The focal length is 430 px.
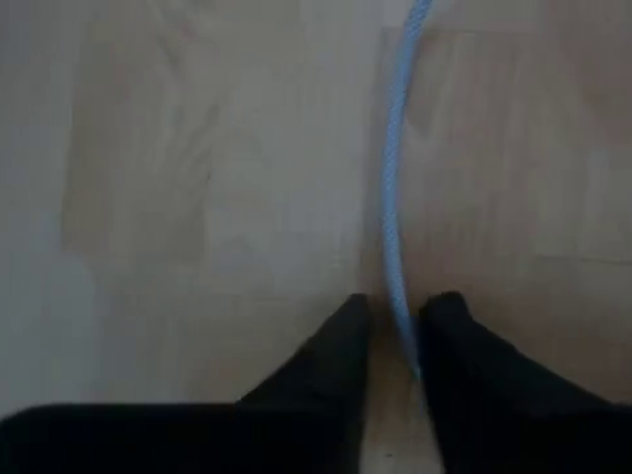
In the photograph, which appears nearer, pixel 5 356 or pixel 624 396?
pixel 624 396

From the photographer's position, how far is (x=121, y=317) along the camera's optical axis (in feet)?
0.36

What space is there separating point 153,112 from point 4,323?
0.07 meters

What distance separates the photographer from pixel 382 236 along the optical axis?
0.10 meters

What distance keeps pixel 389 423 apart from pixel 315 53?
0.09 m

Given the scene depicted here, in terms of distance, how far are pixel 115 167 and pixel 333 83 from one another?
5.9 centimetres

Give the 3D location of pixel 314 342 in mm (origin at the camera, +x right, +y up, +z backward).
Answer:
(0, -19, -76)

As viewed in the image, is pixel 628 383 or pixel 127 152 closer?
pixel 628 383

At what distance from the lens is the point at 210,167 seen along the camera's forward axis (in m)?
0.11

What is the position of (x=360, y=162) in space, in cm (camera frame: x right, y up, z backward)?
(1.1, 1.8, -10.0)

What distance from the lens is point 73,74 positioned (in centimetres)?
11.3

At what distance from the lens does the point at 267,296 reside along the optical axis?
0.338 ft

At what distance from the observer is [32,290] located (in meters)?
0.11

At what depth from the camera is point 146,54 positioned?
0.11 meters

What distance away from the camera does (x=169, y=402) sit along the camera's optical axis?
0.11 meters

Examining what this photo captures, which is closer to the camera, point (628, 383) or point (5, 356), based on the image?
point (628, 383)

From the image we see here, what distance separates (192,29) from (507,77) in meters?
0.08

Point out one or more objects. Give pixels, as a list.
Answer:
- thin braided white cable (389, 198)
